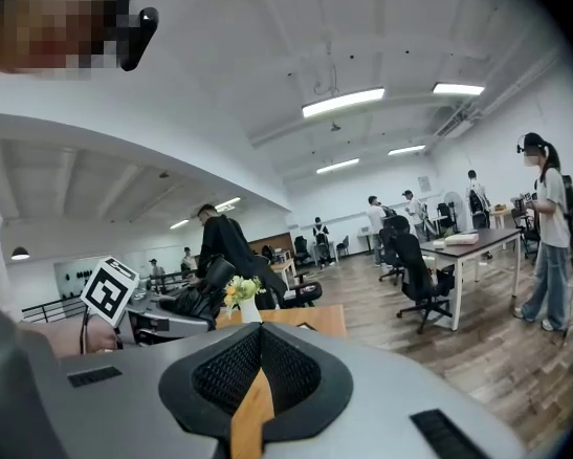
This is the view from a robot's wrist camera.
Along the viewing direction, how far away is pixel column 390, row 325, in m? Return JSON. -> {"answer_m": 1.47}
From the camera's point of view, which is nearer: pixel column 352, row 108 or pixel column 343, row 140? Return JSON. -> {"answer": "pixel column 352, row 108"}
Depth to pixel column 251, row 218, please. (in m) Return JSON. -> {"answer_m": 6.04}
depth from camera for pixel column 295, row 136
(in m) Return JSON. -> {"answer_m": 3.54}
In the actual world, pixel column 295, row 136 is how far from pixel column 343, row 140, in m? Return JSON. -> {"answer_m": 1.47}
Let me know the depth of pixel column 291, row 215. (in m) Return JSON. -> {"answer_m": 5.89}
